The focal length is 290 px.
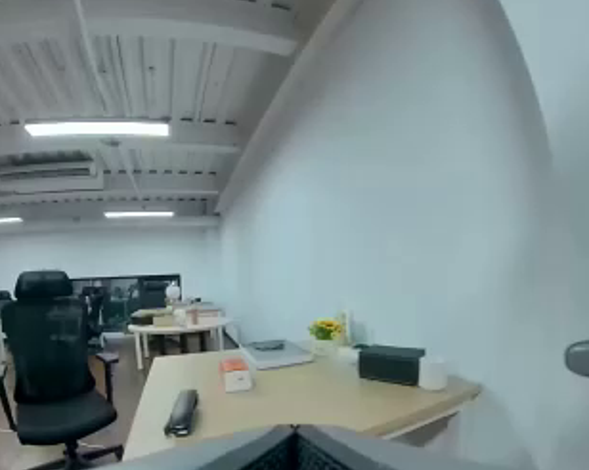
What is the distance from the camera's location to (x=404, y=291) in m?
1.122

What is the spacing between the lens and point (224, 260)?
5.360 metres

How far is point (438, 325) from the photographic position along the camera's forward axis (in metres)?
0.929

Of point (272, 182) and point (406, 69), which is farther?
point (272, 182)

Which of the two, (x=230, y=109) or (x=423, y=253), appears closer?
(x=423, y=253)

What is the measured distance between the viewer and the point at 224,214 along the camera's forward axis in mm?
5394

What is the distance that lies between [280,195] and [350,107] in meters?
1.156

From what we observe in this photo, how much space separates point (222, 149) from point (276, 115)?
3.514ft

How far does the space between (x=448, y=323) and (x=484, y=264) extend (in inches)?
9.73

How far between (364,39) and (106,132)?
2.016 meters

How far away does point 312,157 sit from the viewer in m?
2.002

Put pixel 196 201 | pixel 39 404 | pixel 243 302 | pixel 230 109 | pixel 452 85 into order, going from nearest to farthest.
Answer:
1. pixel 452 85
2. pixel 39 404
3. pixel 230 109
4. pixel 243 302
5. pixel 196 201

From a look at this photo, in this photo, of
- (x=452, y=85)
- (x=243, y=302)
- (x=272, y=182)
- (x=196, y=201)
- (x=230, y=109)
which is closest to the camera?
(x=452, y=85)

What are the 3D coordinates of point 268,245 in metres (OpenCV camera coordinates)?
(-0.257, 0.101, 2.876)

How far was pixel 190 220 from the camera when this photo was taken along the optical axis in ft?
17.422

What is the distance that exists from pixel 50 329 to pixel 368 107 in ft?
6.924

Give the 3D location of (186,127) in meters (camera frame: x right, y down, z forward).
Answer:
(-1.246, -1.293, 3.272)

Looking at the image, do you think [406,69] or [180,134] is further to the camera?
[180,134]

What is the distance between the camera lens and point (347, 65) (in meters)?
1.615

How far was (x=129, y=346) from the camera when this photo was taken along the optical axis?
4457mm

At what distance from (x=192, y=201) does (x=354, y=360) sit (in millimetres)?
5218

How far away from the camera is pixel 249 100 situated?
3043 mm

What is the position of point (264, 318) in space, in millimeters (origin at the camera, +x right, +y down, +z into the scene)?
(-318, 878, 2959)
